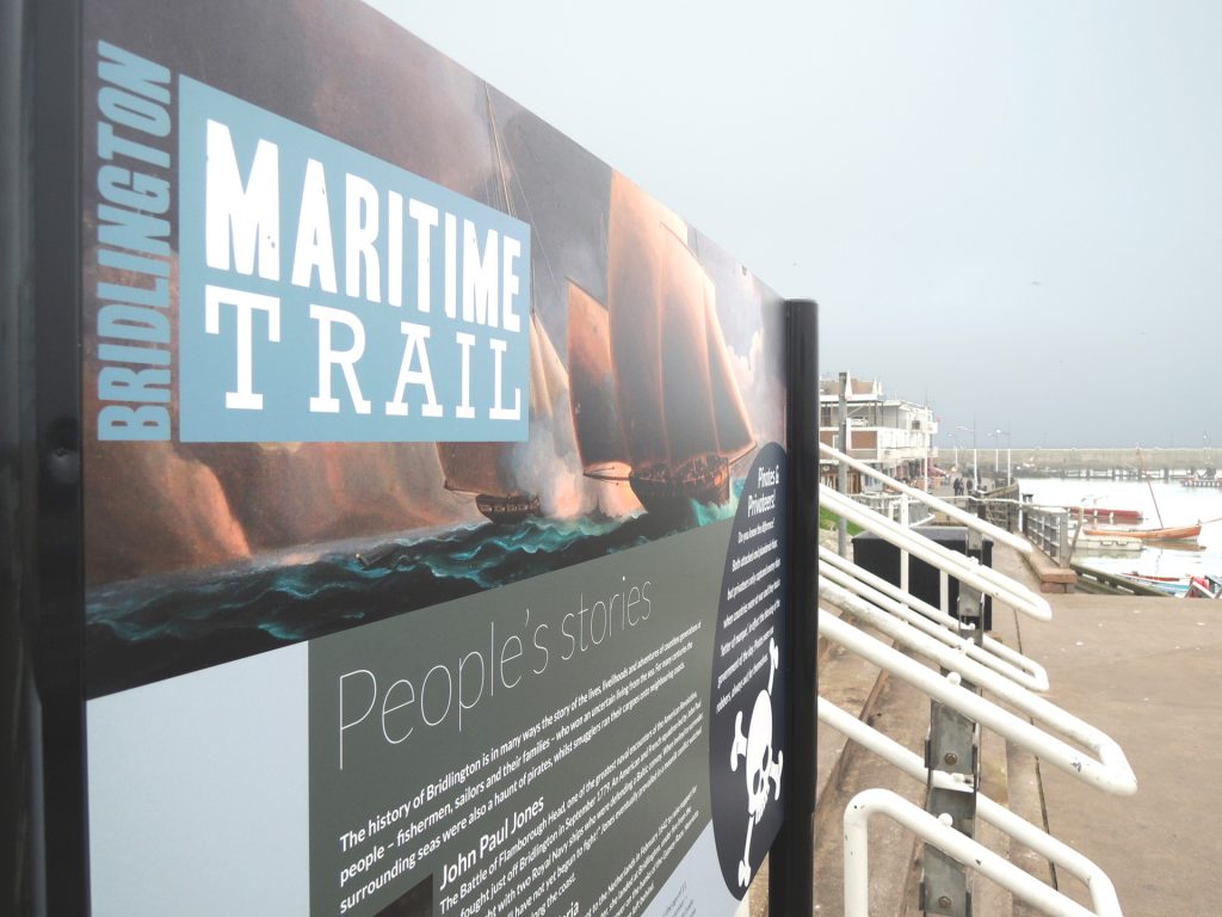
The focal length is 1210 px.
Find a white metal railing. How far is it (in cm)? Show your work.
Location: (975, 705)
Opposite edges: (819, 597), (1136, 785)
Apparent size = sqrt((1136 - 819)^2 + (785 - 597)^2) = 369 px
Physical size ≈ 83.2 cm
Depth = focal length * physical size / apparent size = 1210 * 83.2 / 369 = 272.8 cm
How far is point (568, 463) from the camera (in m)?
1.648
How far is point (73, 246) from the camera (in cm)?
105.0
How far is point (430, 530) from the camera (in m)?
1.383
